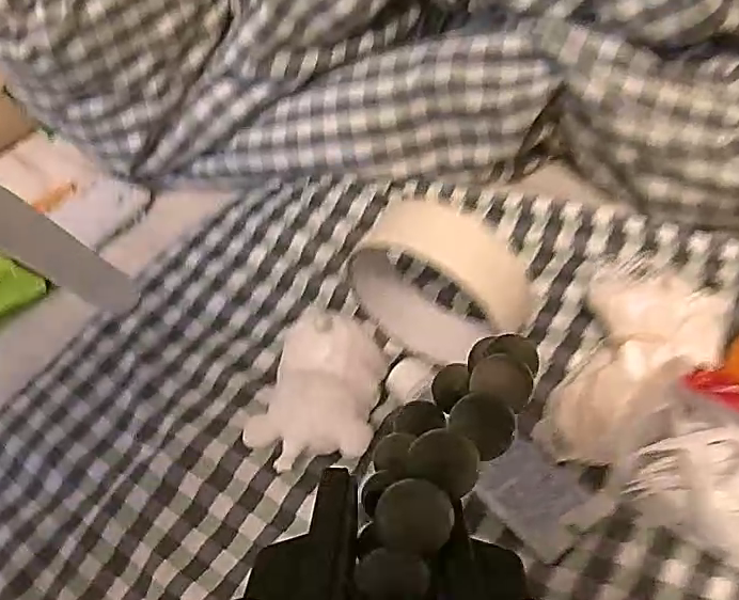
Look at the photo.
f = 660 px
### i need the depth for the spot at (552, 43)
33.8 cm

### At what distance from the camera does the spot at (226, 522) appear?
26.9 cm

### Depth-wise, which is further back, the spot at (669, 156) or the spot at (502, 117)?
the spot at (502, 117)

### Between the spot at (667, 458) and the bed located at (46, 490), what's the distance?
28.7 cm

### please estimate depth for the bed located at (46, 490)
29.7 cm

### Please compute the straight-line distance between the spot at (521, 251) and the spot at (728, 72).
16.0 cm

### quick check: the spot at (667, 458) or the spot at (728, 72) closer to cam?
the spot at (667, 458)

### How far off is the spot at (521, 251) from whoever took this picture?
36.3 cm

